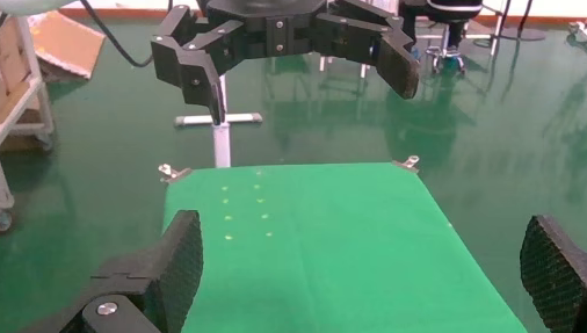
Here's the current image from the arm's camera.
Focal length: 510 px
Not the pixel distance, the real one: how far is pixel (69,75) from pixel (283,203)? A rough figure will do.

260 cm

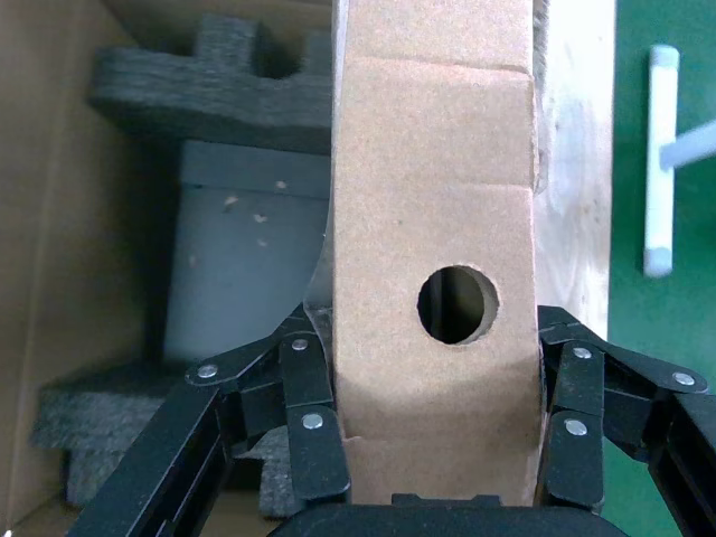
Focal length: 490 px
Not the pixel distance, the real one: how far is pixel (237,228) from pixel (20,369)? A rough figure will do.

20 cm

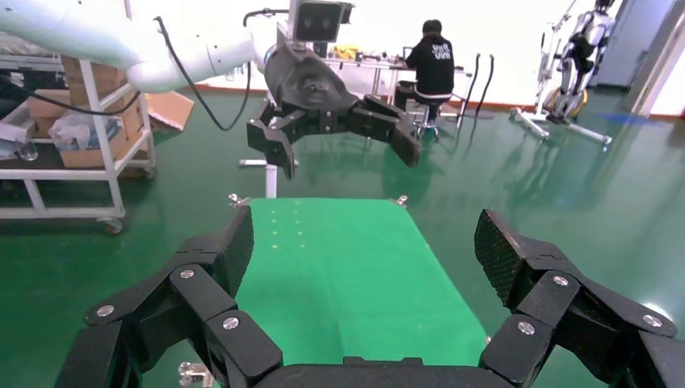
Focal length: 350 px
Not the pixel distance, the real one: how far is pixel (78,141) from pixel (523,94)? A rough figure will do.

458 cm

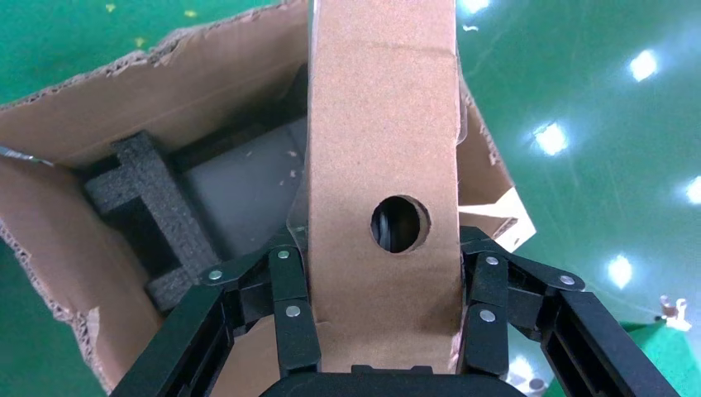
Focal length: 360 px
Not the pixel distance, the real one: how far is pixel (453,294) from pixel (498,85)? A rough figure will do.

64 cm

